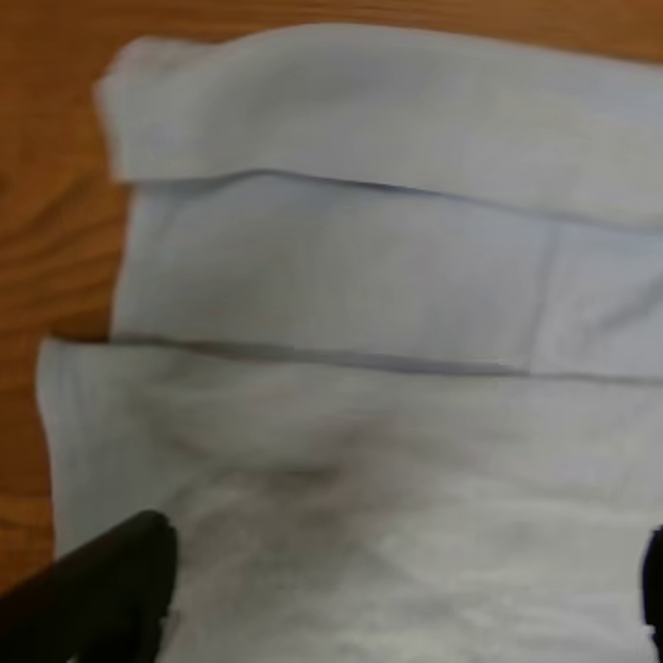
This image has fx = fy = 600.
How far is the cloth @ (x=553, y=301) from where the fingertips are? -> 16.7 centimeters
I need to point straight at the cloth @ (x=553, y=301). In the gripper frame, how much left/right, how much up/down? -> right: 5.7 centimeters; down: 2.4 centimeters
